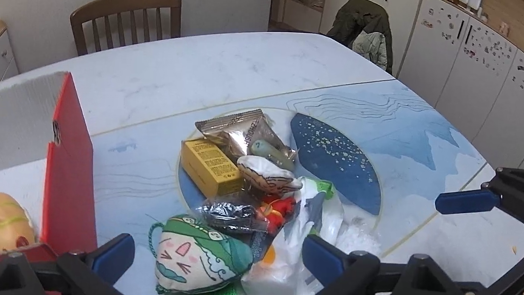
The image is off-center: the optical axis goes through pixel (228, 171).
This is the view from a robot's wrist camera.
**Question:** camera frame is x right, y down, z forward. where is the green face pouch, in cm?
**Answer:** (-1.3, 6.1, 19.0)

